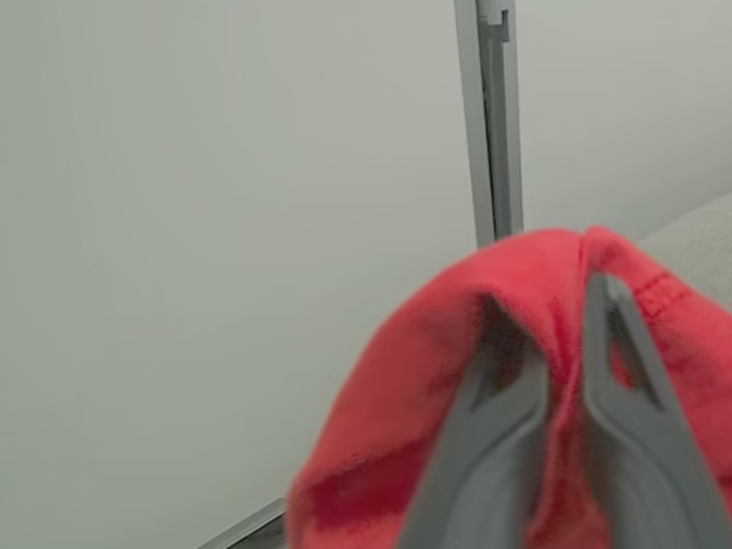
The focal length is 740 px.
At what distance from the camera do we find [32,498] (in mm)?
660

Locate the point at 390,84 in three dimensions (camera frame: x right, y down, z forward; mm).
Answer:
(24, -176, 692)

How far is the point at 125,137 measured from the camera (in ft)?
1.964

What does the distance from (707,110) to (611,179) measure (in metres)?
0.200

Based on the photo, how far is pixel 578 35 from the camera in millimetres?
780

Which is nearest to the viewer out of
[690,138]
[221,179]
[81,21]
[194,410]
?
[81,21]

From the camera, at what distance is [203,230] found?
2.143ft

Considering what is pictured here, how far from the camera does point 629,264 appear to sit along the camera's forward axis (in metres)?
0.103

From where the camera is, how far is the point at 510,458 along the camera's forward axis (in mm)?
72

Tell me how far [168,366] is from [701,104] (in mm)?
731

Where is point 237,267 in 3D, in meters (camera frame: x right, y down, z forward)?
(-0.103, -0.006, 0.680)

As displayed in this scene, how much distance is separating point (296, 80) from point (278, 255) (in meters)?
0.155

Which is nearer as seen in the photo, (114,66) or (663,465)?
(663,465)

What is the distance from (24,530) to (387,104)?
0.455 m

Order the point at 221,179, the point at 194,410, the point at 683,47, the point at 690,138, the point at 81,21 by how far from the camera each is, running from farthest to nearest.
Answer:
the point at 690,138 → the point at 683,47 → the point at 194,410 → the point at 221,179 → the point at 81,21

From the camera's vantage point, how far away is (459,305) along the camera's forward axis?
88 mm

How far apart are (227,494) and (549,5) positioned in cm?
58.4

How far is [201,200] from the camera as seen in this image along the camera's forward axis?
64.3 centimetres

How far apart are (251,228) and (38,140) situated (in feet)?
0.555

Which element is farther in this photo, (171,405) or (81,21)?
(171,405)

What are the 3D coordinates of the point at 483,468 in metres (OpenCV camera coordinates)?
(0.011, 0.019, 0.071)

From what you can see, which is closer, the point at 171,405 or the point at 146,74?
the point at 146,74

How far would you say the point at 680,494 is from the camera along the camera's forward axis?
6.3 cm
